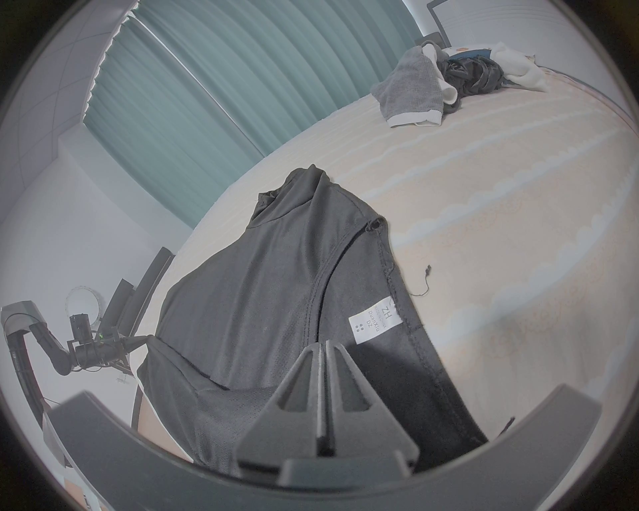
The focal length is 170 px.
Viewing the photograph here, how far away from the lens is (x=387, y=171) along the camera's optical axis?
0.193m

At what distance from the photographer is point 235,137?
50.54 inches

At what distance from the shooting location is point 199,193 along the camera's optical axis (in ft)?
5.720

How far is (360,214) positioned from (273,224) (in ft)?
0.493

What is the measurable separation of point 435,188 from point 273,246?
197 mm

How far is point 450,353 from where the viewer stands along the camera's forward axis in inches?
2.74

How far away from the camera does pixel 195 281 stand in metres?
0.330

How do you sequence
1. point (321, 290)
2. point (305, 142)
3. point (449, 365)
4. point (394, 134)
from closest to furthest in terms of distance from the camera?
point (449, 365)
point (321, 290)
point (394, 134)
point (305, 142)

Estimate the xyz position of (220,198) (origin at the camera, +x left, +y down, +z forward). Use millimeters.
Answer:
(769, -444, 1193)

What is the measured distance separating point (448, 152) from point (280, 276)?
240mm

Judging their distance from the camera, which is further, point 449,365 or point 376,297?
point 376,297

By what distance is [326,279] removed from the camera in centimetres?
14.2

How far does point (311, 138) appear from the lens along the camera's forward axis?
1.947 feet

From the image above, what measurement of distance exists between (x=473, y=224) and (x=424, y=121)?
23.7 centimetres

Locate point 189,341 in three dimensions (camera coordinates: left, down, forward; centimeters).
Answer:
(20.2, 13.3, 21.2)

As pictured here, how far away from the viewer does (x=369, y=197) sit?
0.596 ft

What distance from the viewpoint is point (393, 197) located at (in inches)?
6.37

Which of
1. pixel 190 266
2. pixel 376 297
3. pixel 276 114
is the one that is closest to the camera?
pixel 376 297

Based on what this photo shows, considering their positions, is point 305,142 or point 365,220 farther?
point 305,142

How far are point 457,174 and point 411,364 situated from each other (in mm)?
171

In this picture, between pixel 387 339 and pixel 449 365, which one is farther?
pixel 387 339

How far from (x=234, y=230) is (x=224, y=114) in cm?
148.8

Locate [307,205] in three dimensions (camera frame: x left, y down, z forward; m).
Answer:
(0.016, -0.070, 0.237)
